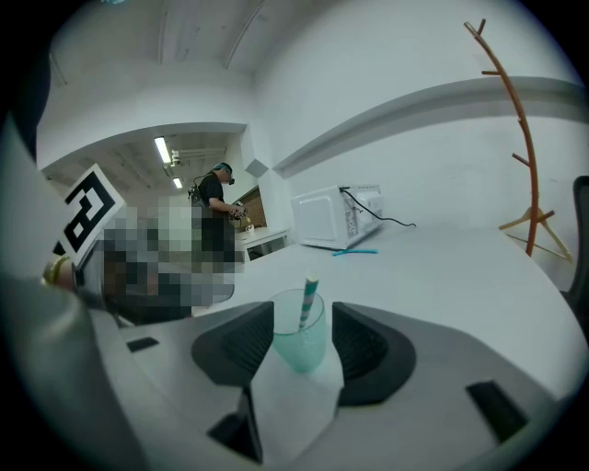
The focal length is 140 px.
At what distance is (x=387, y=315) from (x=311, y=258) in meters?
0.466

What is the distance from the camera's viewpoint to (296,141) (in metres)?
1.125

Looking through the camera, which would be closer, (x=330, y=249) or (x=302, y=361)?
(x=302, y=361)

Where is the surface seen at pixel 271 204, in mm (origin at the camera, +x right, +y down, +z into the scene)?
(-323, -370, 1687)

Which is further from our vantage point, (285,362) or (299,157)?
(299,157)

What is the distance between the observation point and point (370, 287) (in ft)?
0.940

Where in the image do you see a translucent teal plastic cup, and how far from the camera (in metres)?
(301, 348), 0.120 metres

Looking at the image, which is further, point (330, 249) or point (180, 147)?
point (180, 147)

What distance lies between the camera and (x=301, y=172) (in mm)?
1396

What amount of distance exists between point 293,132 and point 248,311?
4.736 feet

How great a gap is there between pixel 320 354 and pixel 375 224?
667 mm

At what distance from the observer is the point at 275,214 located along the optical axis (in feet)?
5.489

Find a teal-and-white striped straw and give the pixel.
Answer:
(308, 297)

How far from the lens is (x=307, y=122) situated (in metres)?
0.971

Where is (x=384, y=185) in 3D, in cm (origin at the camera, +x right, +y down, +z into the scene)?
(57.3, -32.7, 81.0)

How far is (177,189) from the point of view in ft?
12.513

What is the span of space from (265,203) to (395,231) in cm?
156.3

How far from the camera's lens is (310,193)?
56.6cm

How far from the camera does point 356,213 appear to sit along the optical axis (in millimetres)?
533
